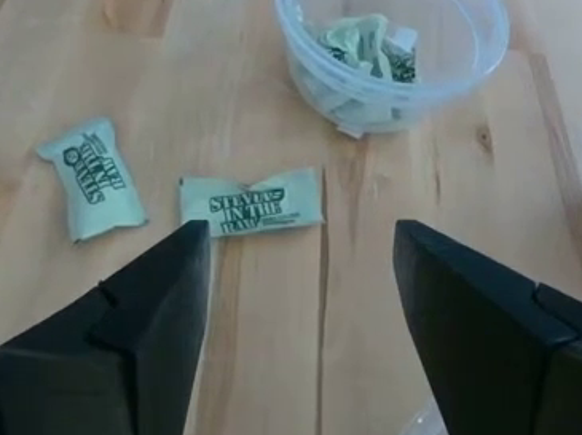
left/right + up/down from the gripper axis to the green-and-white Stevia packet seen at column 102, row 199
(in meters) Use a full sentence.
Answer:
Move the gripper 0.078 m to the left and 0.035 m down.
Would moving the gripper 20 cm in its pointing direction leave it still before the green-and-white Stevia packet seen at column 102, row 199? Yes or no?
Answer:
No.
